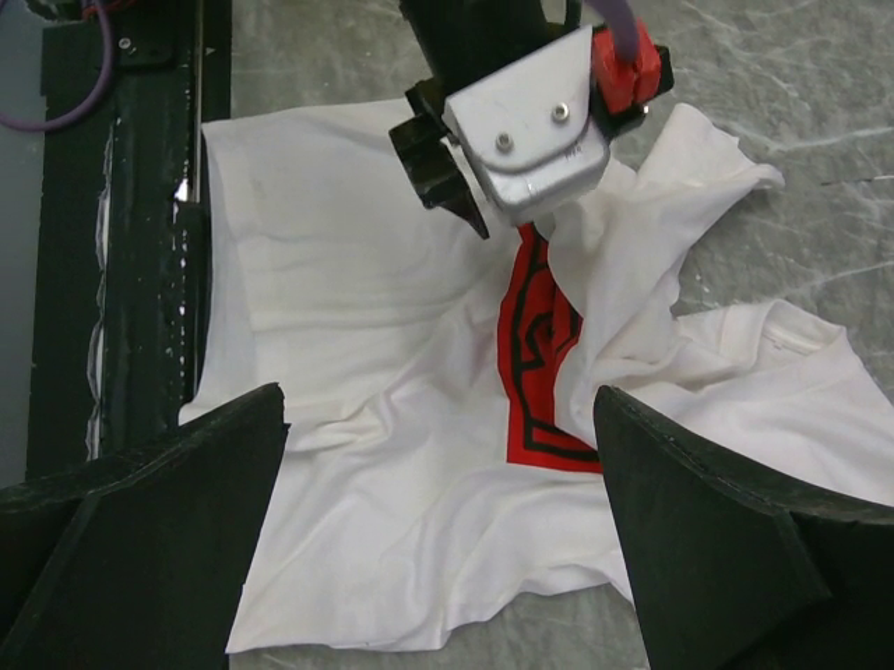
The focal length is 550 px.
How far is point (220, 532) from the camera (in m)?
0.11
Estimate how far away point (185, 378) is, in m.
0.41
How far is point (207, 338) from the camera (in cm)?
42.6
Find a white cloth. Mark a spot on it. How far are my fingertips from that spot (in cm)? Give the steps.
Where the fingertips would meet: at (438, 400), depth ≈ 14.9 cm
White cloth: at (358, 299), depth ≈ 41.6 cm
Ahead = object depth - fingertip depth = 41.6 - 14.9 = 26.7 cm
Right of the fingertips ≈ -7.0 cm
Down from the fingertips ≈ -4.3 cm
Total distance = sqrt(ahead^2 + right^2 + down^2) = sqrt(26.7^2 + (-7.0)^2 + (-4.3)^2) = 27.9 cm
